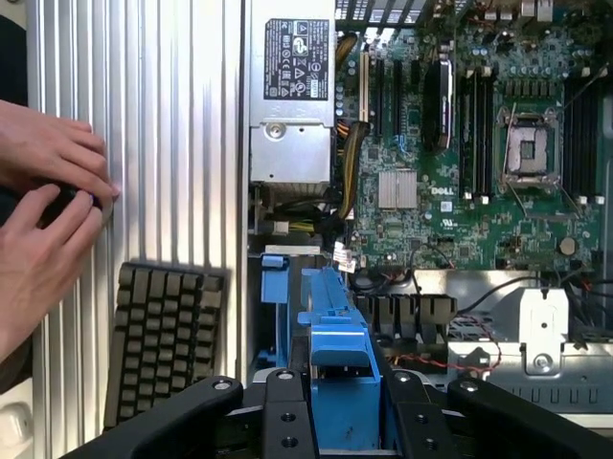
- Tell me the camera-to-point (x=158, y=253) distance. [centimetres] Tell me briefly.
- Estimated at 46.8 cm.
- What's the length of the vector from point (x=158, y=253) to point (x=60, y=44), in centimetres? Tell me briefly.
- Just about 29.0 cm.
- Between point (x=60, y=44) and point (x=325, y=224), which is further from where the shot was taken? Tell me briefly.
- Point (x=60, y=44), I'd say.
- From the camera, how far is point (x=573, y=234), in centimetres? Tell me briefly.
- That's 44.7 cm.
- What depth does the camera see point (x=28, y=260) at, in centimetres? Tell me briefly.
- Around 36.1 cm.
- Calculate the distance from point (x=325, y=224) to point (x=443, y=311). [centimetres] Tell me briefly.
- roughly 14.5 cm
